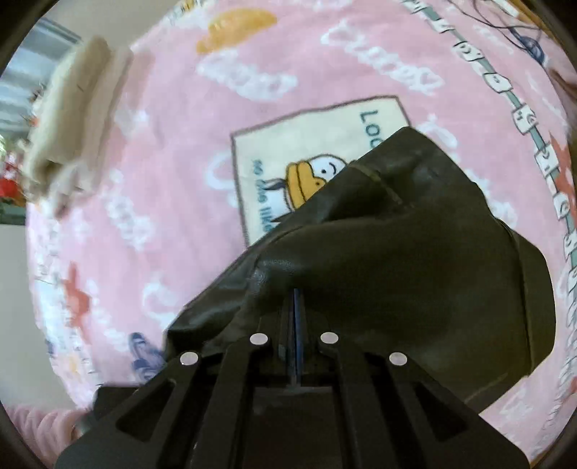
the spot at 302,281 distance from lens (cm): 12.4
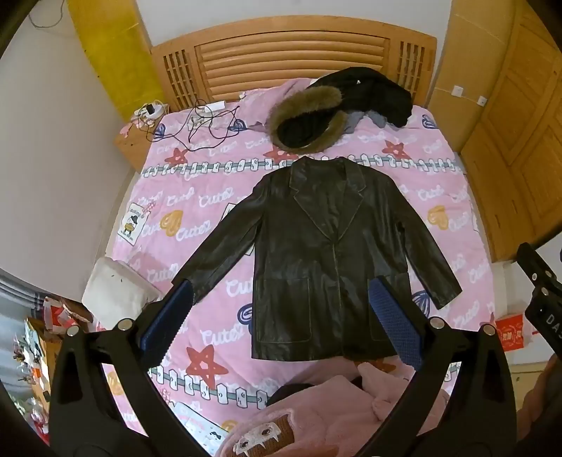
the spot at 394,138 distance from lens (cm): 96.5
